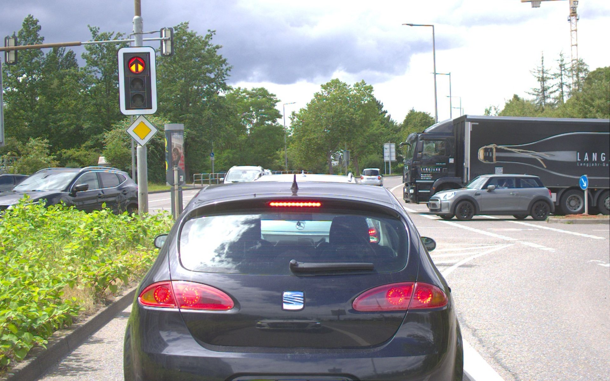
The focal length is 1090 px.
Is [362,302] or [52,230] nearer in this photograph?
[362,302]

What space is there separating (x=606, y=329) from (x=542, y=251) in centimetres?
1018

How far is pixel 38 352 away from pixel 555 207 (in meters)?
28.1

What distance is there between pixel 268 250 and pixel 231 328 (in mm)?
1545

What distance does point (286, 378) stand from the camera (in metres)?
4.94

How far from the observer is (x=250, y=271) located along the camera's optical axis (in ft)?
17.9

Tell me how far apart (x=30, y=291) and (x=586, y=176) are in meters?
31.2

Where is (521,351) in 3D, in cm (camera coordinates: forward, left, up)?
(922, -185, -139)

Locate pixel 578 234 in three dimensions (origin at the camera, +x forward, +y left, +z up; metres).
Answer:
(25.89, -6.55, -1.13)

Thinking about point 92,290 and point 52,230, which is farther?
point 52,230

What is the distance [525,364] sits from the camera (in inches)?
344

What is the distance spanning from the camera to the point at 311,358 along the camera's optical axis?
4.99m

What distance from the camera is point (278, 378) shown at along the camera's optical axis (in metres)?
4.95

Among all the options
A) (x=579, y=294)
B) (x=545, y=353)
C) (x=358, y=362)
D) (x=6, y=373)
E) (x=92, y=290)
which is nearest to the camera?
(x=358, y=362)

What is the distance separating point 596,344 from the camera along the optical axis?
32.0 feet

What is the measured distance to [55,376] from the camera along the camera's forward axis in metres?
8.06

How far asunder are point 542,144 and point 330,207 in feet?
110

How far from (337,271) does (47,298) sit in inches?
144

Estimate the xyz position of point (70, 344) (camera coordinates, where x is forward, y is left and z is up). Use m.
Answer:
(8.80, 1.88, -1.27)

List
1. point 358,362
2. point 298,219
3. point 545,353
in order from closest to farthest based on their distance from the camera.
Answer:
point 358,362
point 298,219
point 545,353

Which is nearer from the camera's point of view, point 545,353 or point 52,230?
point 545,353

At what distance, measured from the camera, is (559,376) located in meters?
8.22

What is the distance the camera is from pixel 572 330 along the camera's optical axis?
10.6 metres
